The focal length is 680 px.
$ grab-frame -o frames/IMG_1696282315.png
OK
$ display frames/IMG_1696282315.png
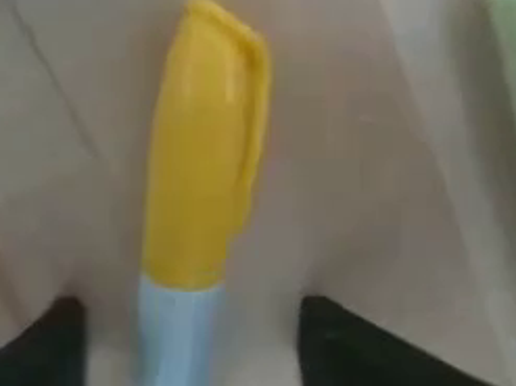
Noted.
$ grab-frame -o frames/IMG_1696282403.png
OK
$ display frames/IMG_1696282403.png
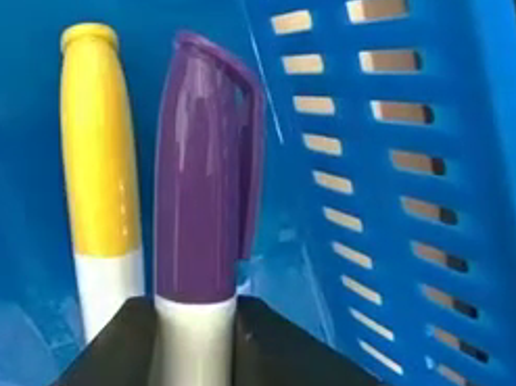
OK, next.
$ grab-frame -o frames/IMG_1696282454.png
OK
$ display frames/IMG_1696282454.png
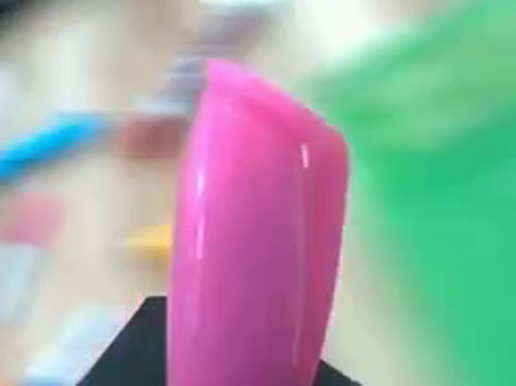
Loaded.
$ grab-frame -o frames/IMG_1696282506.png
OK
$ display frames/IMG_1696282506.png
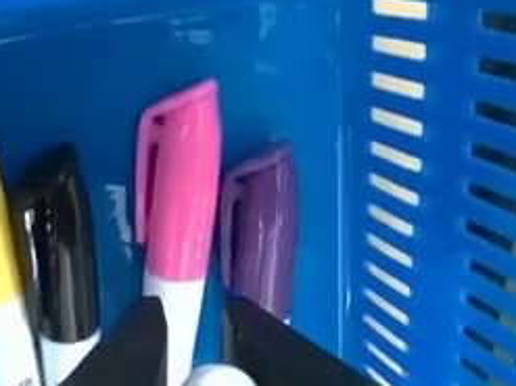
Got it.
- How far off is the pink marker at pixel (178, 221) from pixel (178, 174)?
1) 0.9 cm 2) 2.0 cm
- 1) 0.9 cm
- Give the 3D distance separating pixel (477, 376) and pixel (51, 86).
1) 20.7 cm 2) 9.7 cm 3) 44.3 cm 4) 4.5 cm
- 2) 9.7 cm
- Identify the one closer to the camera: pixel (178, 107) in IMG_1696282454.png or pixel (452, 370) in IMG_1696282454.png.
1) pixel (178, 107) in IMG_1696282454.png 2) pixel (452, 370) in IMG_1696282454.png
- 2) pixel (452, 370) in IMG_1696282454.png
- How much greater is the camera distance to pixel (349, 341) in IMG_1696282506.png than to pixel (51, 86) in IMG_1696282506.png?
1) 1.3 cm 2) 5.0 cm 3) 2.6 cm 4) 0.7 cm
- 2) 5.0 cm
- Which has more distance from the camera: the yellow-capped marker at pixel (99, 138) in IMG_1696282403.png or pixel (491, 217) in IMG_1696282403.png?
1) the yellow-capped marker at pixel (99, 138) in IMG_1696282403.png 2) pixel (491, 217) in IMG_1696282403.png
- 1) the yellow-capped marker at pixel (99, 138) in IMG_1696282403.png
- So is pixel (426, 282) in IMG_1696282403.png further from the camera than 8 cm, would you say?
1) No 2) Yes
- 2) Yes
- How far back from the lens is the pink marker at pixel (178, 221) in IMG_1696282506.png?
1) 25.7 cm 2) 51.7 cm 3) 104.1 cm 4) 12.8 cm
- 4) 12.8 cm
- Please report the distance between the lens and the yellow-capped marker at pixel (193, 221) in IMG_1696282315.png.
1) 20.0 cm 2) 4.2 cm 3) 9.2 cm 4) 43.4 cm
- 3) 9.2 cm
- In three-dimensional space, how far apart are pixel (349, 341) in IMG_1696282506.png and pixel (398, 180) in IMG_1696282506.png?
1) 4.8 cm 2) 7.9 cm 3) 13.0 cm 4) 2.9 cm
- 1) 4.8 cm
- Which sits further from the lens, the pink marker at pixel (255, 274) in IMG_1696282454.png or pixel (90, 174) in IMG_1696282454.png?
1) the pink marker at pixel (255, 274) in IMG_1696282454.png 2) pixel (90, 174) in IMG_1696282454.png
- 2) pixel (90, 174) in IMG_1696282454.png
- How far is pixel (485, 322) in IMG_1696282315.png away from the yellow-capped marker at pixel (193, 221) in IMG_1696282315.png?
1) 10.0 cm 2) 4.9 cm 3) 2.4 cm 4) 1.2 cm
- 2) 4.9 cm
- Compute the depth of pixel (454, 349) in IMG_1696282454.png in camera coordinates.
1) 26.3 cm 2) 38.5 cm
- 1) 26.3 cm
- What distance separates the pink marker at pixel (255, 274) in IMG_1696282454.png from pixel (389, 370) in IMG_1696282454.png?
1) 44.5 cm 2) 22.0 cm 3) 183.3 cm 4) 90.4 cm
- 2) 22.0 cm
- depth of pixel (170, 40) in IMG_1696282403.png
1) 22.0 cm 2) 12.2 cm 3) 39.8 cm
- 2) 12.2 cm
